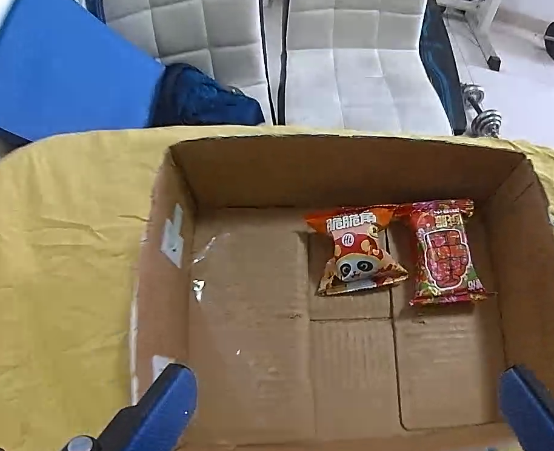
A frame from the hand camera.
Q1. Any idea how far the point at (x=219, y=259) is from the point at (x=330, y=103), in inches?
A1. 26.3 in

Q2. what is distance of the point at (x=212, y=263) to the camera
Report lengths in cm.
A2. I'd estimate 37.7 cm.

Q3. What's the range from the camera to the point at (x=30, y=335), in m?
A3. Somewhere near 0.348 m.

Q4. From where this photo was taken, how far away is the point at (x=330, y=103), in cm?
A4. Approximately 91.7 cm.

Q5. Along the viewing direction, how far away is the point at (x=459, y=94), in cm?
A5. Roughly 133.4 cm from the viewpoint.

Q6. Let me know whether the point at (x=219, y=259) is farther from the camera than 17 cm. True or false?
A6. True

